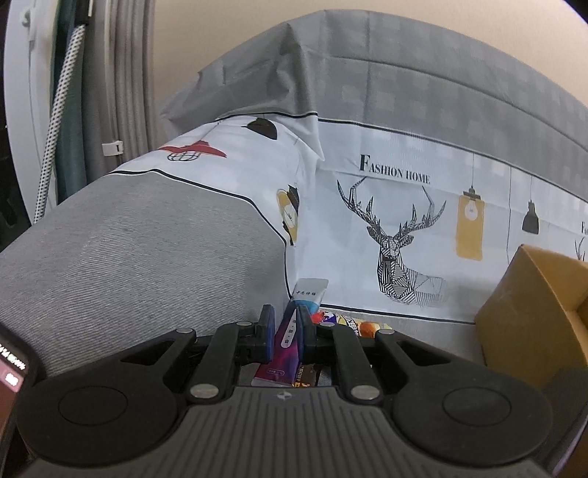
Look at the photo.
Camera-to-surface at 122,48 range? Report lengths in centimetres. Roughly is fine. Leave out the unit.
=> 44
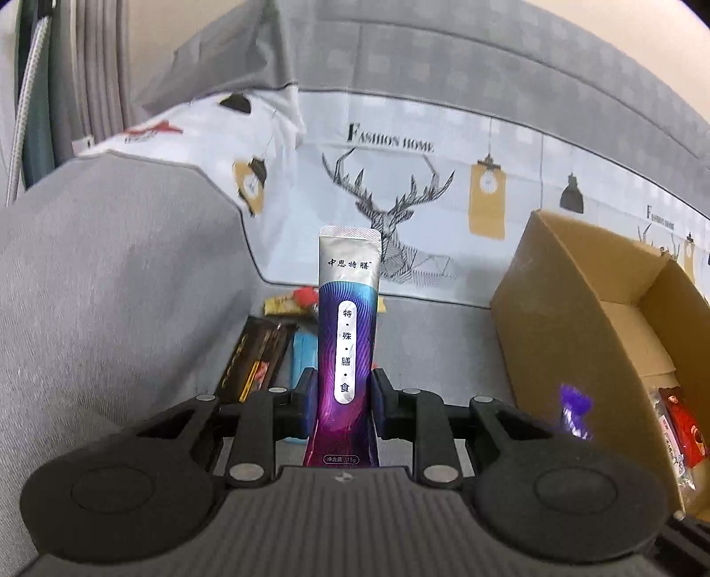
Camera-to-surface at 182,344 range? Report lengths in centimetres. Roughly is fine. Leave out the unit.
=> 20
